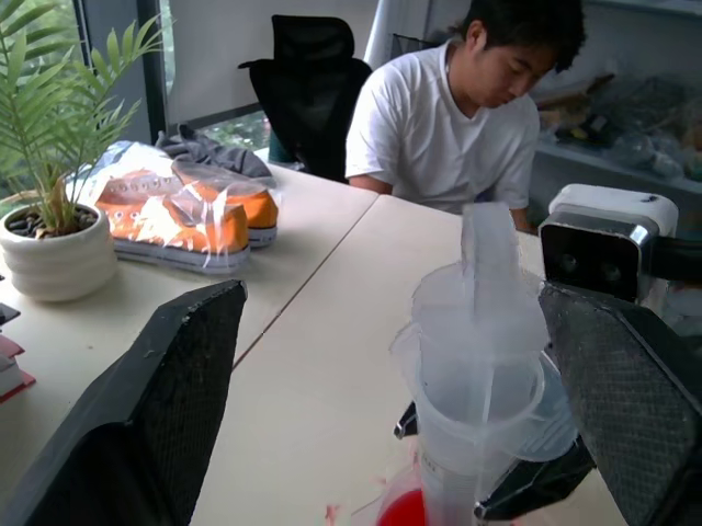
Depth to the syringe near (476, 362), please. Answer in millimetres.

104 mm

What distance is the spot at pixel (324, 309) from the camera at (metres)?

0.481 m

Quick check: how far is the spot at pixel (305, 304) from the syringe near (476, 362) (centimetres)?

38.9 cm

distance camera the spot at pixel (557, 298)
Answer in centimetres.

9.2 cm

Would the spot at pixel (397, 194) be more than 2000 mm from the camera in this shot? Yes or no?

no

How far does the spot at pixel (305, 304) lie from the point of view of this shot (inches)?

19.1 in

